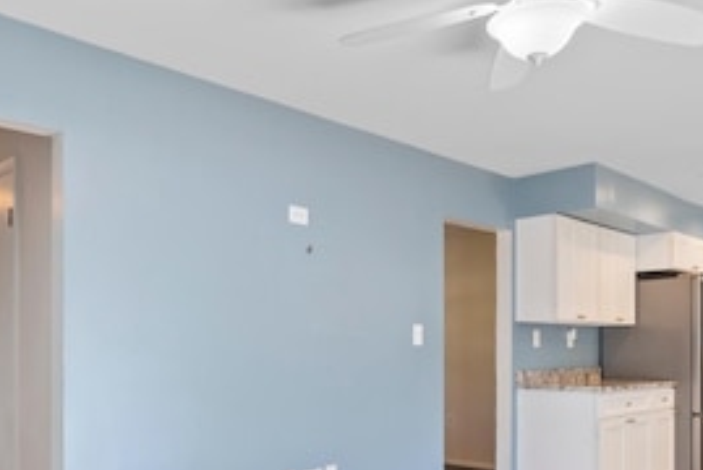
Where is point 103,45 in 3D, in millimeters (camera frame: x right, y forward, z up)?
(-1086, 3239, 793)

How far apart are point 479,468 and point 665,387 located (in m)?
2.07

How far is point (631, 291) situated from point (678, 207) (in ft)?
2.95

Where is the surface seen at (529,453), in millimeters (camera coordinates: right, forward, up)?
(1329, 5311, -1662)

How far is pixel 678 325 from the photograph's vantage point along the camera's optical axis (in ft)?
20.1

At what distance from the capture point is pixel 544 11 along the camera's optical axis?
2516 millimetres

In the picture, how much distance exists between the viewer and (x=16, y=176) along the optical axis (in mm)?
3543

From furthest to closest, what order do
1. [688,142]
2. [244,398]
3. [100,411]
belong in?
[688,142]
[244,398]
[100,411]

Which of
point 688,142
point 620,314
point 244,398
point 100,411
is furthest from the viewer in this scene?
point 620,314

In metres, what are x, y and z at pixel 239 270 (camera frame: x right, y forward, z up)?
(-0.58, 3.64, -0.20)

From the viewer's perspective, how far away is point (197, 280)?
11.3 feet

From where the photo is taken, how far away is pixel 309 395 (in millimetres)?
3913

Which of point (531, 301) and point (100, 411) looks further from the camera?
point (531, 301)

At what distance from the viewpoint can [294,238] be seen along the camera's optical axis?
397 cm

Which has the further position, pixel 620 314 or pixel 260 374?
pixel 620 314

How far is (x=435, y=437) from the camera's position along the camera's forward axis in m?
4.69

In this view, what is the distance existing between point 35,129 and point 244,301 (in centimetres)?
125

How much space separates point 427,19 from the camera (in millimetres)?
2611

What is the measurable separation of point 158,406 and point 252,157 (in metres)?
1.38

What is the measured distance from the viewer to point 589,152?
507 cm

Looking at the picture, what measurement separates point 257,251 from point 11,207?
4.06 ft

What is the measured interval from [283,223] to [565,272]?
243 centimetres
